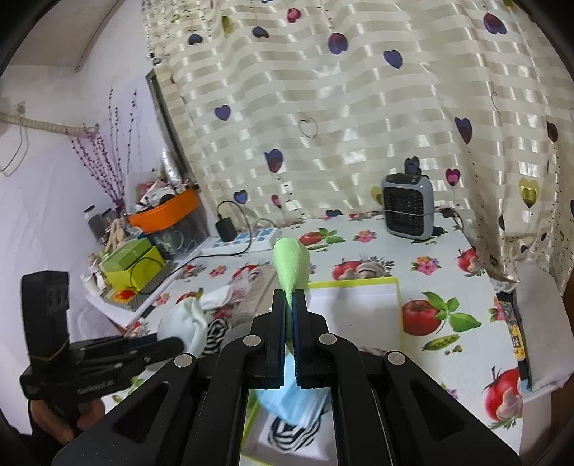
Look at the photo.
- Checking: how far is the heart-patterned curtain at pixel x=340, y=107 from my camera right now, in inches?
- 18.1 in.
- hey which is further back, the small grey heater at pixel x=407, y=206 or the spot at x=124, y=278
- The spot at x=124, y=278.
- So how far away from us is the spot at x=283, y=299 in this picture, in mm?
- 112 mm.
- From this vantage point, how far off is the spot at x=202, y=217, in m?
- 0.828 m.
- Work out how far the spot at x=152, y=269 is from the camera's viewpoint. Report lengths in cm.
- 63.6 cm.
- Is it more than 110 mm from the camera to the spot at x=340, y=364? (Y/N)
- N.
